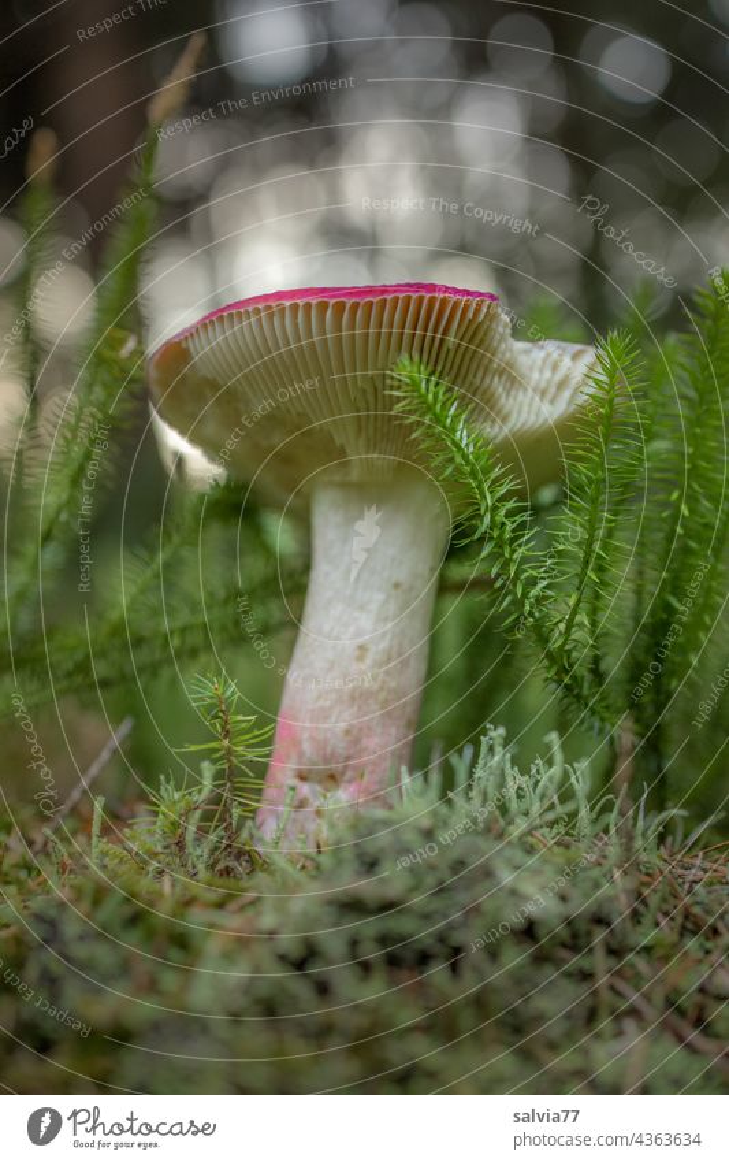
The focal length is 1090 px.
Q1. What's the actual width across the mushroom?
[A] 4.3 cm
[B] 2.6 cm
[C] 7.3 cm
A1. C

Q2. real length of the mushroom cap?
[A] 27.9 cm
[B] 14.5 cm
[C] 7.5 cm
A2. C

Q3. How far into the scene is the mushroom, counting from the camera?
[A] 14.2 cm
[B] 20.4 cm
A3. B

